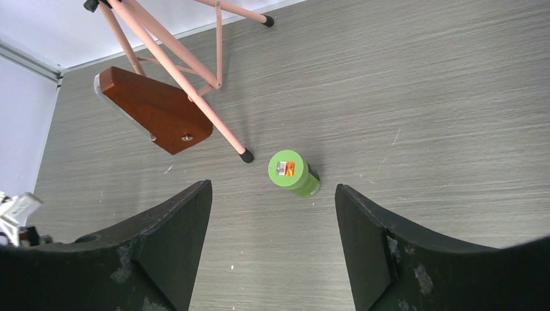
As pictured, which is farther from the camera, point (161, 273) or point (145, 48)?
point (145, 48)

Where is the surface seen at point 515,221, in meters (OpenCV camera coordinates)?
(0.304, 0.083, 0.353)

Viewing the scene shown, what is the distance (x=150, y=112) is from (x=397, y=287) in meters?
0.469

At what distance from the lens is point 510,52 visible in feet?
1.341

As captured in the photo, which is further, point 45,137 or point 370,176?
point 45,137

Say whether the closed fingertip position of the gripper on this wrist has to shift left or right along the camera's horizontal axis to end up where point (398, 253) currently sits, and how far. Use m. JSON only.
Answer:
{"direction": "right", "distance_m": 0.034}

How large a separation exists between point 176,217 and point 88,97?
80.9cm

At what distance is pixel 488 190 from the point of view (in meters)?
0.372

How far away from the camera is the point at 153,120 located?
0.478m

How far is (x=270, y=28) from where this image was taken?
22.91 inches

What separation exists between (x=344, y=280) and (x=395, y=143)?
0.219m

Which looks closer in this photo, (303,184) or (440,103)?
(303,184)

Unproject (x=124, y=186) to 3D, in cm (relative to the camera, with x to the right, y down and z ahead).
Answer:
(-33.0, 6.6, 60.5)

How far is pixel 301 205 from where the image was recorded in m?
0.457

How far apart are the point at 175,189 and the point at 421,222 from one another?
1.430ft

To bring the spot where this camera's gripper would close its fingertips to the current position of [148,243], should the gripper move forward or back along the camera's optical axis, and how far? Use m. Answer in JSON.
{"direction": "back", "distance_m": 0.070}

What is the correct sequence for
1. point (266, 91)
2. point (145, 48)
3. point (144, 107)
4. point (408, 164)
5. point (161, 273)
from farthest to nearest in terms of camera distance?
1. point (145, 48)
2. point (266, 91)
3. point (144, 107)
4. point (408, 164)
5. point (161, 273)

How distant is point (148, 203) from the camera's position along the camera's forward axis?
0.570 meters

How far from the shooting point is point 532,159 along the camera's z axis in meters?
0.365

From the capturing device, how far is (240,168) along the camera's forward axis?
516 mm

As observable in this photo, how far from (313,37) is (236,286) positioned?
0.470m

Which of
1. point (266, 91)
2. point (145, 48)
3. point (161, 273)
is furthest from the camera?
point (145, 48)

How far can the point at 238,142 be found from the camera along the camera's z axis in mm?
480

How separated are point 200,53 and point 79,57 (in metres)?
0.417

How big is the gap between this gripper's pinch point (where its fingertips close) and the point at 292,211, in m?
0.320

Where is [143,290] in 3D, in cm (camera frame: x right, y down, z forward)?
(-3.7, 3.7, 7.7)

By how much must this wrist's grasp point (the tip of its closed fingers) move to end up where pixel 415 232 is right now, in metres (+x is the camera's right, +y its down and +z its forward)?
(0.043, 0.005, -0.068)
